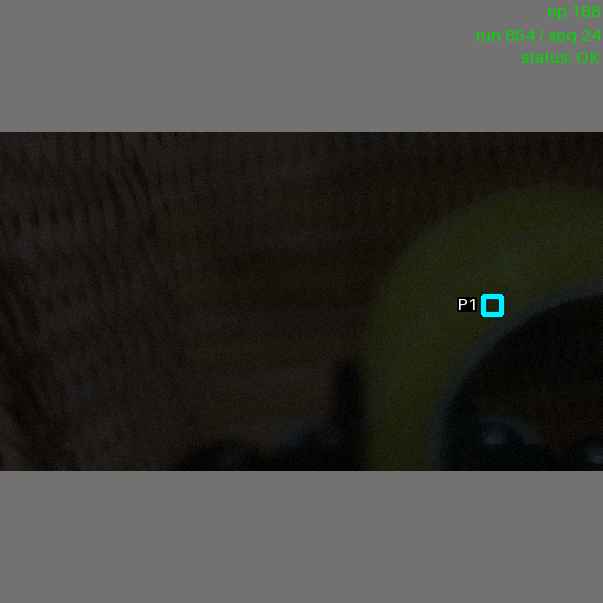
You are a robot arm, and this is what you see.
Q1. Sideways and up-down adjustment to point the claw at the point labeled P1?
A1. 16 mm right; 40 mm up

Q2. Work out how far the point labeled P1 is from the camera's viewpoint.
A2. 111 mm

